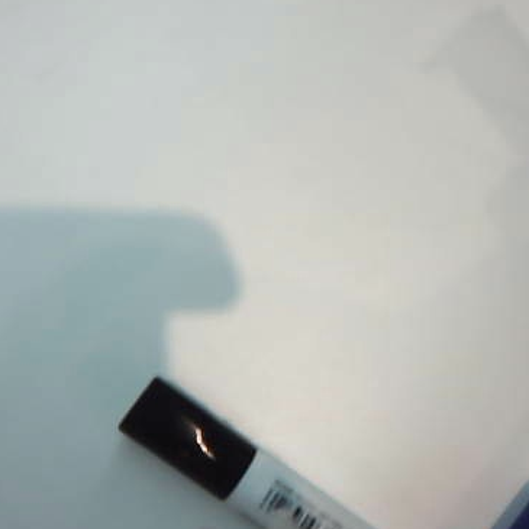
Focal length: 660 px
To grasp the black cap at (163, 421), what opening width is needed (centimetres)? Digits only.
1.4
Longest visible extent of the black cap at (163, 421) (centimetres)? Digits only.
3.1
If I'm looking through this camera, how far away is the black cap at (163, 421) (centimetres)? Digits only.
15.5
